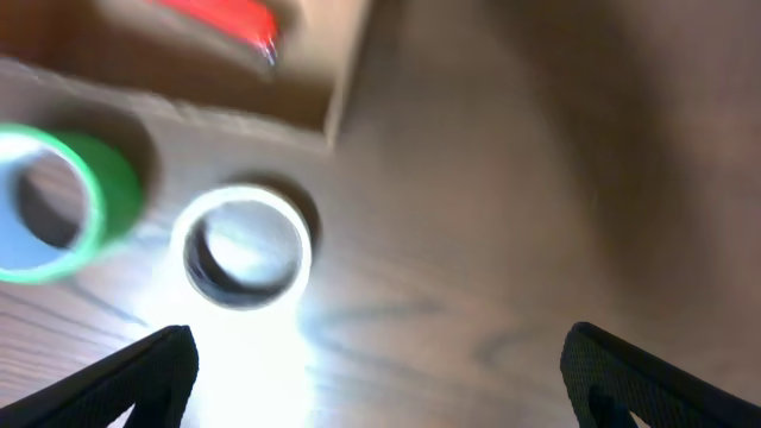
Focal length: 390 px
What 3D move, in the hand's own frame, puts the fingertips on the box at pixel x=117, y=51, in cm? left by 17.2 centimeters, up by 6.3 centimeters, forward by 19.9 centimeters
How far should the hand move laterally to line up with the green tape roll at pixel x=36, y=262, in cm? left by 20.8 centimeters
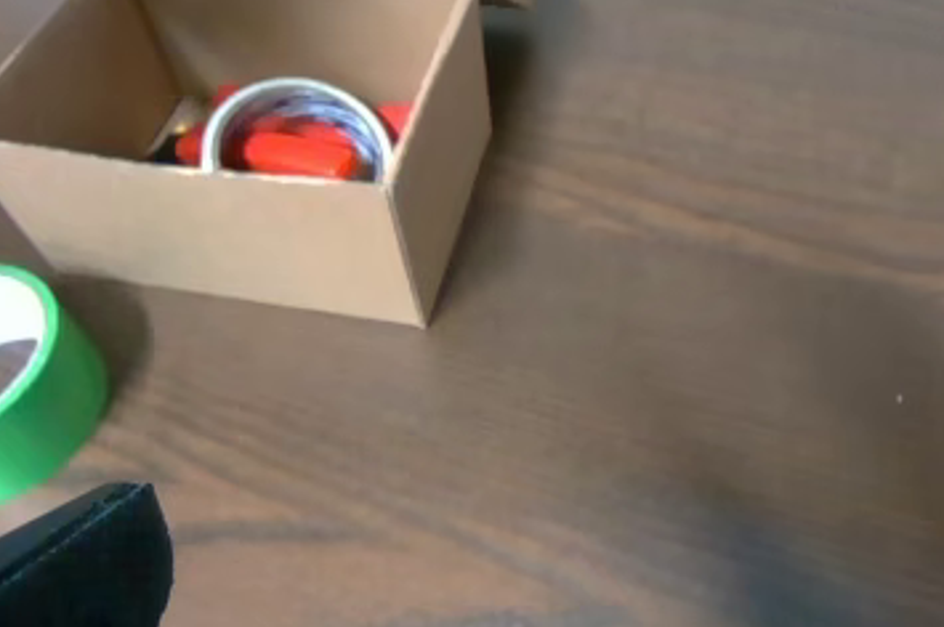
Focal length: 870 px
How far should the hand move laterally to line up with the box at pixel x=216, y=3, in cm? left by 18.7 centimeters
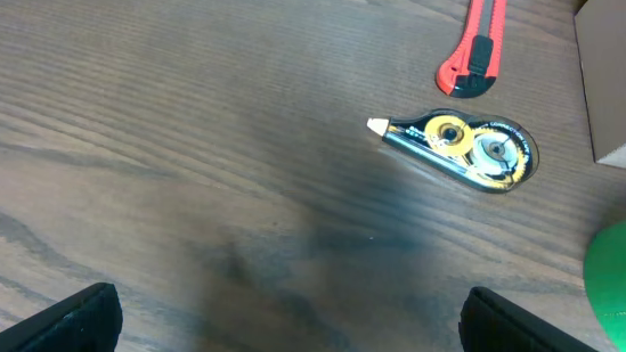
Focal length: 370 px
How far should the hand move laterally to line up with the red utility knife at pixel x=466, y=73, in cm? right by 13.2 centimeters
